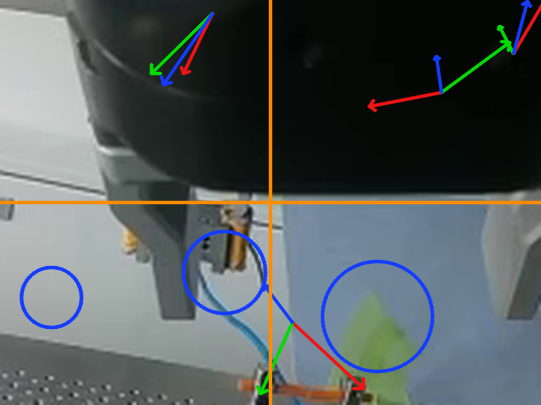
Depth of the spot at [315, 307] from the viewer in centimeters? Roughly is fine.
93 centimeters
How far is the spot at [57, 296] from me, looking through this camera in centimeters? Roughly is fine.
111 centimeters
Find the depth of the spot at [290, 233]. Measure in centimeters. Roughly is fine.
106 centimeters
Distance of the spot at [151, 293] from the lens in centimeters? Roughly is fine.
112 centimeters
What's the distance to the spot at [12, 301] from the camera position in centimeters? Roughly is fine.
111 centimeters
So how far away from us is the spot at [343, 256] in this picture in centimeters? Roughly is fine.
103 centimeters
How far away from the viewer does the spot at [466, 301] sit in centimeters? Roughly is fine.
97 centimeters
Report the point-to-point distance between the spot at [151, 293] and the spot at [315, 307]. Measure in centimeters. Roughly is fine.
28 centimeters
